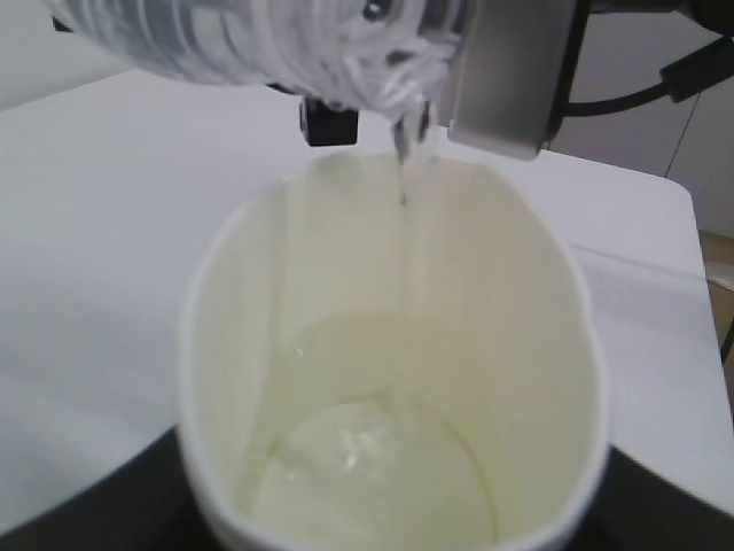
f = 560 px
Relative to the camera, the point at 20,398 sits at a depth of 0.240 m.
Seen from the camera, the point at 101,107 lies at a depth of 0.539 m.
In camera coordinates, the point at 169,520 has a depth of 0.067 m.
